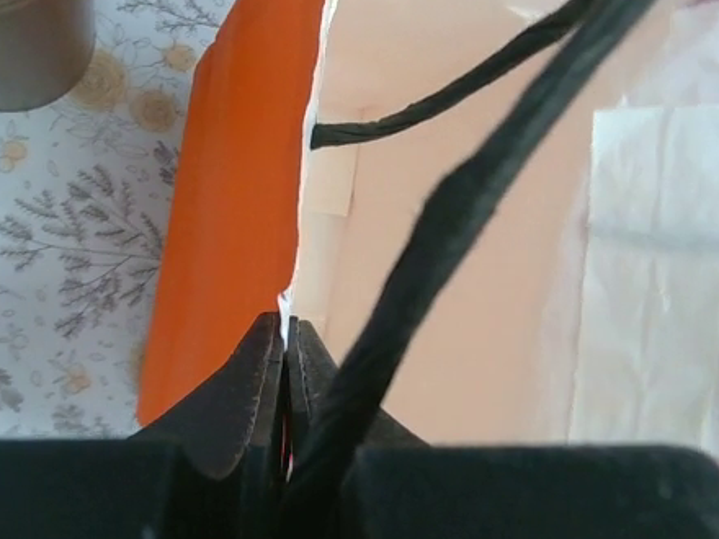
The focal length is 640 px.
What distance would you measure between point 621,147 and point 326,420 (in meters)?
0.25

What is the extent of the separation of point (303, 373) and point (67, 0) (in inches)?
10.37

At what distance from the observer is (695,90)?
0.939 ft

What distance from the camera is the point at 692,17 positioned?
0.943 ft

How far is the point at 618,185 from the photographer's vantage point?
11.64 inches

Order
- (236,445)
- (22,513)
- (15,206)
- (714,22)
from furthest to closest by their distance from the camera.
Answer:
1. (15,206)
2. (714,22)
3. (236,445)
4. (22,513)

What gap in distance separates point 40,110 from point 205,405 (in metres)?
0.35

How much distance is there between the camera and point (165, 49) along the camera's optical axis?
0.40 m

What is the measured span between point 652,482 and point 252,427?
0.06 metres

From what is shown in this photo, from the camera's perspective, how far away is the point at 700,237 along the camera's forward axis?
283 mm

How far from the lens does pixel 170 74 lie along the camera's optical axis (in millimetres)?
398

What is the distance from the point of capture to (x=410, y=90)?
1.164 ft

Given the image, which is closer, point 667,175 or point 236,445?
point 236,445

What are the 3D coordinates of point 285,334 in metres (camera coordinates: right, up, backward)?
(-0.015, -0.013, -0.129)

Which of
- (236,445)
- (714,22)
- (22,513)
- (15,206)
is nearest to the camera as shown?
(22,513)

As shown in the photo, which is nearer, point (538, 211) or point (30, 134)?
point (538, 211)

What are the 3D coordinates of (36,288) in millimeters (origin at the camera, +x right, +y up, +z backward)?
(-191, -11, -363)

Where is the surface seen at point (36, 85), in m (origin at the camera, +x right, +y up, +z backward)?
(-0.180, 0.103, -0.339)

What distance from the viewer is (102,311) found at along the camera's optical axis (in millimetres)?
377

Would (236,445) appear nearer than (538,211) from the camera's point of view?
Yes

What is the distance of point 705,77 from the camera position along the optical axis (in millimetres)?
285

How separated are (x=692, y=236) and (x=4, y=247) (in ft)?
1.17

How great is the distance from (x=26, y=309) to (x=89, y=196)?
0.08 metres
